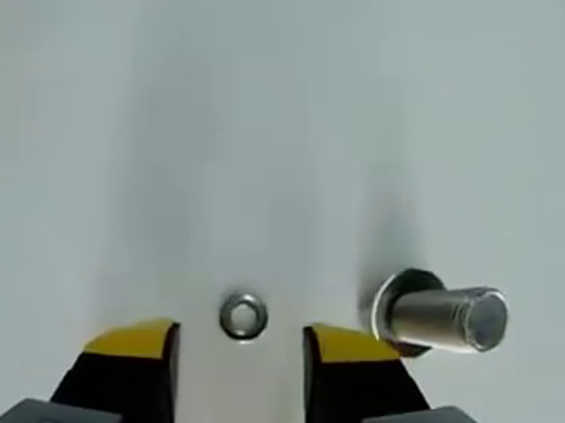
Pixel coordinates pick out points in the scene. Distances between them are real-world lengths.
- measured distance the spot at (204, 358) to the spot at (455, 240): 12.1 cm
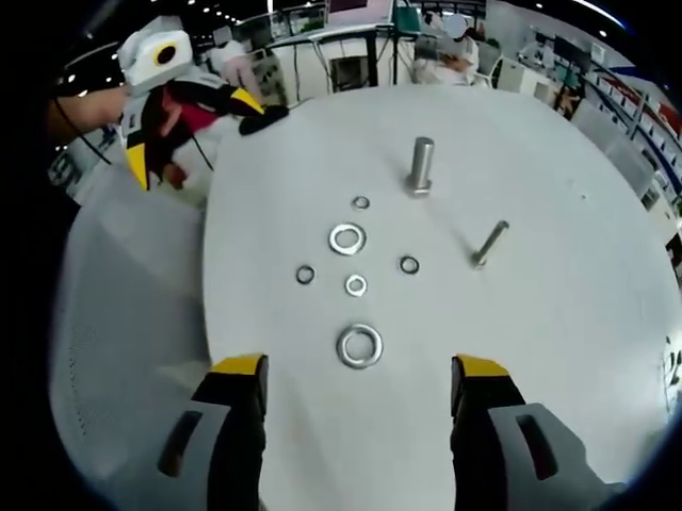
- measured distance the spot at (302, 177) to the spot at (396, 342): 21.6 cm
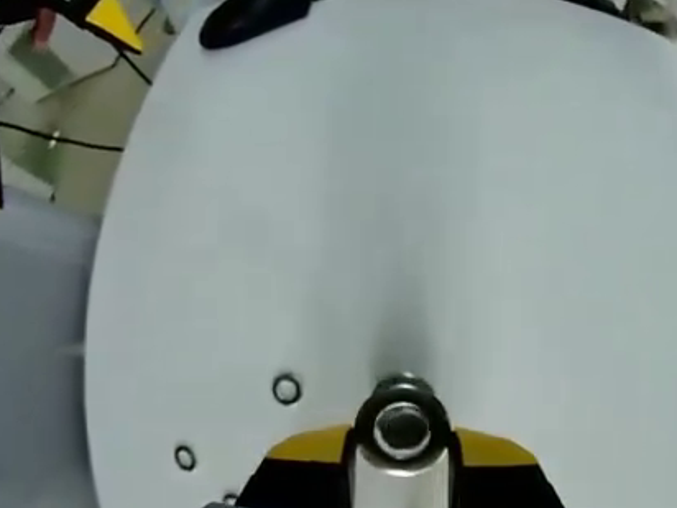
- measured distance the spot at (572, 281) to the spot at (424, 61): 19.4 cm
